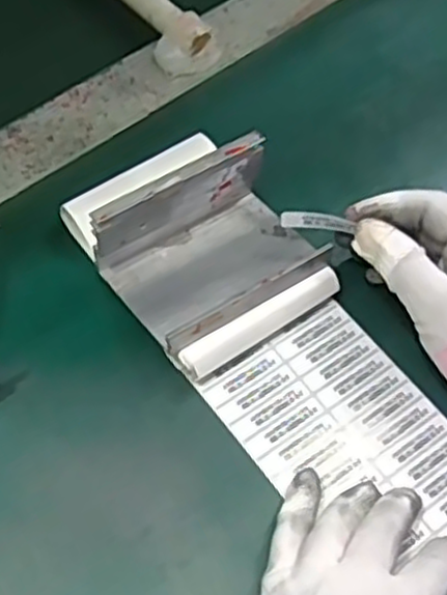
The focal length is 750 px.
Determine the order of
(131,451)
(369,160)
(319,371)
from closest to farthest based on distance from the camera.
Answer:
(131,451) → (319,371) → (369,160)

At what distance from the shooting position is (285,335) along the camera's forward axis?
1.445 ft

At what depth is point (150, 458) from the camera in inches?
15.30

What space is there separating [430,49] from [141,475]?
387 millimetres

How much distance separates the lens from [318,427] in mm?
413

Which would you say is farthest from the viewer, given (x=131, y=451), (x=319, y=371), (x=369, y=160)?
(x=369, y=160)

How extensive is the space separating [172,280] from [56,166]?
12.0cm

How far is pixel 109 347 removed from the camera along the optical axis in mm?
420

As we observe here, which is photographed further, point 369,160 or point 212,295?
point 369,160

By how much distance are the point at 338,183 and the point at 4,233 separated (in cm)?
21.6

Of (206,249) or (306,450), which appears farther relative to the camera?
(206,249)

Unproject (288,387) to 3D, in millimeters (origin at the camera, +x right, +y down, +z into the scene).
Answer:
(36, 51, 423)

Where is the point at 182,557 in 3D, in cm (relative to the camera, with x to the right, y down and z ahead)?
(-2.1, 13.1, 36.6)

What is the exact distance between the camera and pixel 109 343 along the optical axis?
0.421m

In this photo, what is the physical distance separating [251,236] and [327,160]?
9.2cm

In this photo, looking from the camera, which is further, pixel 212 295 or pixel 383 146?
pixel 383 146

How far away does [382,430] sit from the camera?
41.5cm

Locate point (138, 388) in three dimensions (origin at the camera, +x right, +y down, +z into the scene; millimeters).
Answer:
(-47, 50, 409)

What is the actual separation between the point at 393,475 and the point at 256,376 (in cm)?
9.1

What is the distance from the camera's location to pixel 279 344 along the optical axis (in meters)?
0.437

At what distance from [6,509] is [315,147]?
1.001 ft

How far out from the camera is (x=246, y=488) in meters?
0.388

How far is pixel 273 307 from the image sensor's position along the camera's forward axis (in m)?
0.426
